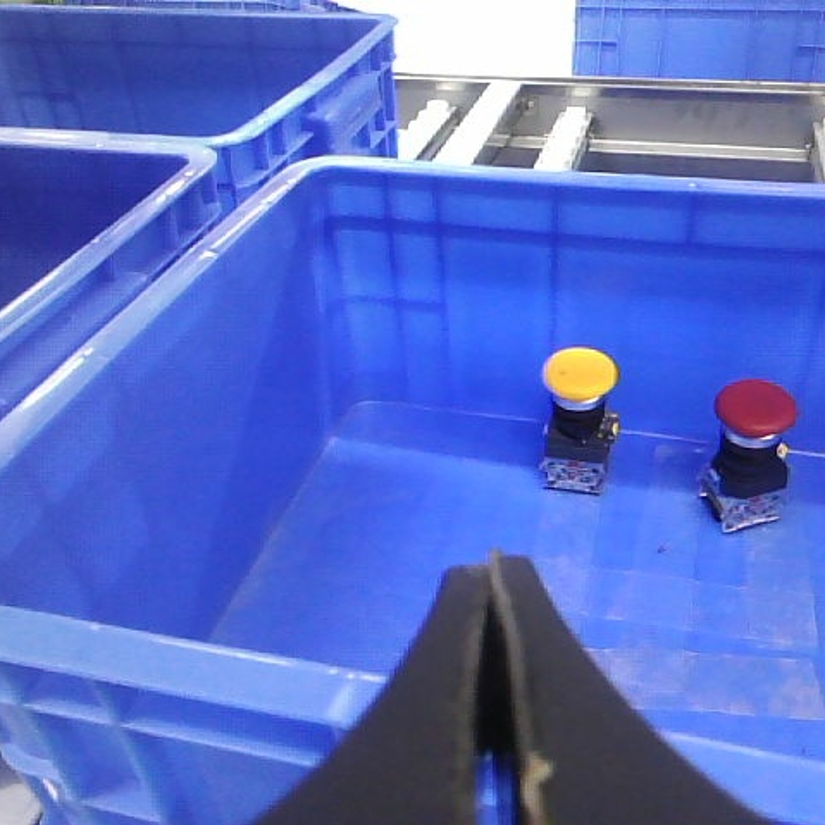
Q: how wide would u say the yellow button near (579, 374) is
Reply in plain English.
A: Around 3.7 centimetres, I'd say.
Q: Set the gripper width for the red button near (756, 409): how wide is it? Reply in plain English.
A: I'd say 3.7 centimetres.
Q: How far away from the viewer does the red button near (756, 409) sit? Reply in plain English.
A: The camera is 39.7 centimetres from the red button near (756, 409).
